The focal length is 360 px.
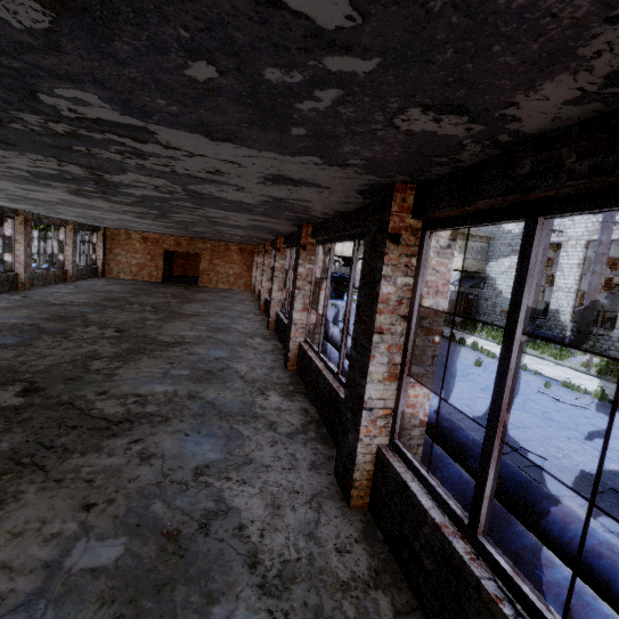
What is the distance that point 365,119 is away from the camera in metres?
2.00

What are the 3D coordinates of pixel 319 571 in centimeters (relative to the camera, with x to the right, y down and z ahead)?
(8, 208, 288)

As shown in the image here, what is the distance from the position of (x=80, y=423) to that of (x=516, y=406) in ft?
37.7

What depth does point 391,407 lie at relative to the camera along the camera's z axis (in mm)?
3608

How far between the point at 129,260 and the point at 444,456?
24314 millimetres

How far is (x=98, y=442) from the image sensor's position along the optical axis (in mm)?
4313

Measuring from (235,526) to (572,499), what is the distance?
641cm

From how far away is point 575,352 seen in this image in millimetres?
22770

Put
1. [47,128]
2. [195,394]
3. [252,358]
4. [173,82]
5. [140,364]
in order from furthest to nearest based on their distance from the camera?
1. [252,358]
2. [140,364]
3. [195,394]
4. [47,128]
5. [173,82]

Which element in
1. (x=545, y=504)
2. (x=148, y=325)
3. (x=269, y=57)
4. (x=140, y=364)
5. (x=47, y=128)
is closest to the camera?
(x=269, y=57)

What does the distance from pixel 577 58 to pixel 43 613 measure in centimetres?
398

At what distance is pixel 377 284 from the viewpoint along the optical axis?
136 inches

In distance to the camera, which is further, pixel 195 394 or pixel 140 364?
pixel 140 364

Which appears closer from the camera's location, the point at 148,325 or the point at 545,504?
the point at 545,504

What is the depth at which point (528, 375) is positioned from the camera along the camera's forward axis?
1541 cm

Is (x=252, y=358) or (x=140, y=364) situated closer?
(x=140, y=364)

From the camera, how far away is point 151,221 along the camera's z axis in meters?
12.6

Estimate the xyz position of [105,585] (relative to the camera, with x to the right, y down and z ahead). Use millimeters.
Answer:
(-1441, 1947, 2534)

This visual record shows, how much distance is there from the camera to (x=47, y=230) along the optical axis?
4653cm

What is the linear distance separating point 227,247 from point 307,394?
799 inches

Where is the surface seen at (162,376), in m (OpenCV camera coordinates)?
(-2.76, 1.26, 6.77)

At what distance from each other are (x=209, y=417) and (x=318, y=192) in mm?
3521

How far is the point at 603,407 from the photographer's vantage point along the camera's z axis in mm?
12188
